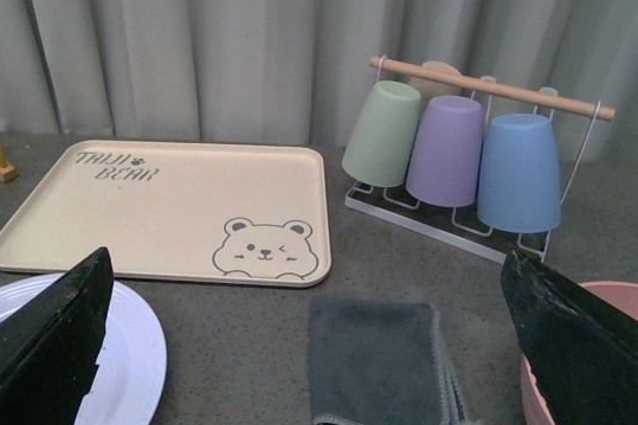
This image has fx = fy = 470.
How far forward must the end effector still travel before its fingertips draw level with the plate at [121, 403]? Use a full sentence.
The fingertips would draw level with the plate at [121, 403] after a forward move of 13.7 cm.

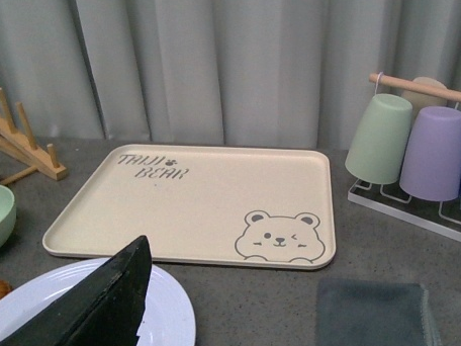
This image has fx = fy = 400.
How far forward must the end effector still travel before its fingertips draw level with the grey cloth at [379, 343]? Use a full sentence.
The fingertips would draw level with the grey cloth at [379, 343] after a forward move of 17.3 cm.

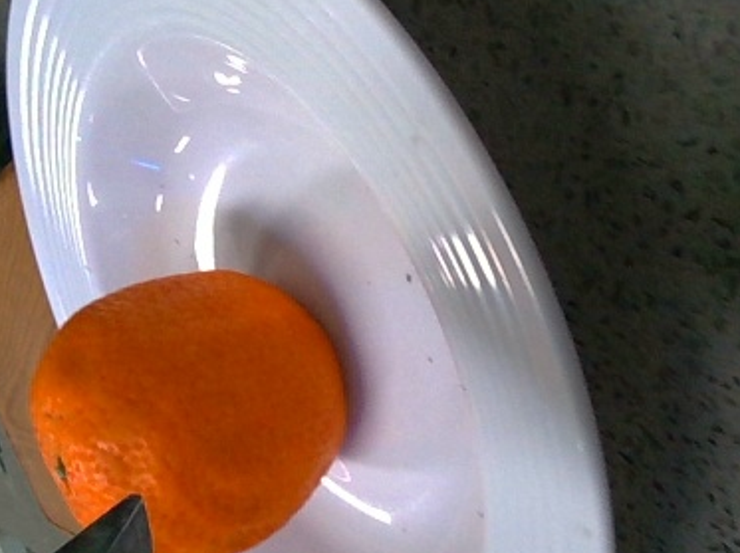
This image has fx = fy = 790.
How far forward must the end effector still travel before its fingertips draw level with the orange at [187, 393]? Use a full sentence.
The fingertips would draw level with the orange at [187, 393] after a forward move of 6.4 cm.

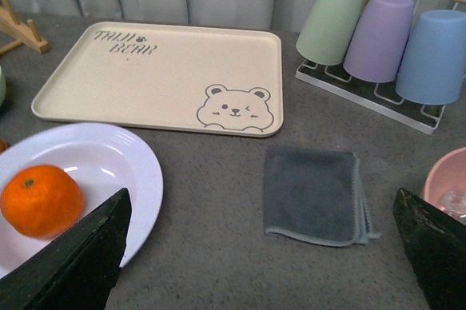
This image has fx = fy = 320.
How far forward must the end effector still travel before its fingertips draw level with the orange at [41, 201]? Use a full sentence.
The fingertips would draw level with the orange at [41, 201] after a forward move of 15.4 cm.

